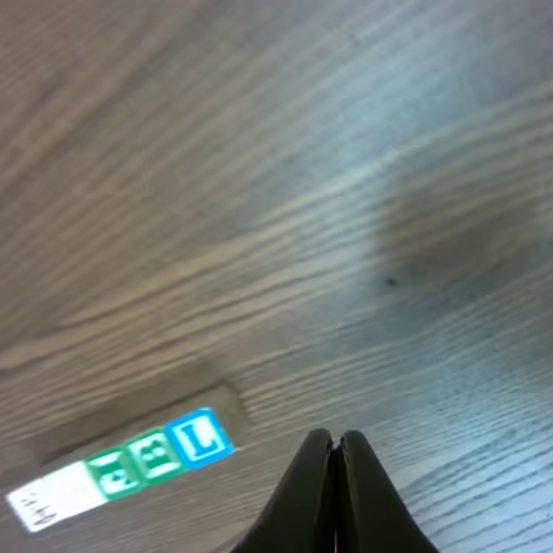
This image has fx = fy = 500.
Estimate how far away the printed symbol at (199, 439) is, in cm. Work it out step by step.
Real size: about 2.9 cm
Endpoints: (187, 415), (210, 462)
Apparent size = sqrt((210 - 187)^2 + (462 - 415)^2) = 52 px
Distance = focal length * real size / apparent size = 500 * 2.9 / 52 = 27.9 cm
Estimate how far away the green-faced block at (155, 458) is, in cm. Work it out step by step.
Real size: about 3.0 cm
Endpoints: (142, 435), (168, 480)
Apparent size = sqrt((168 - 142)^2 + (480 - 435)^2) = 52 px
Distance = focal length * real size / apparent size = 500 * 3.0 / 52 = 28.8 cm
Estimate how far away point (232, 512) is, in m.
0.31
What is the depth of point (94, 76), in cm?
26.6
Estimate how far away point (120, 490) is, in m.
0.28
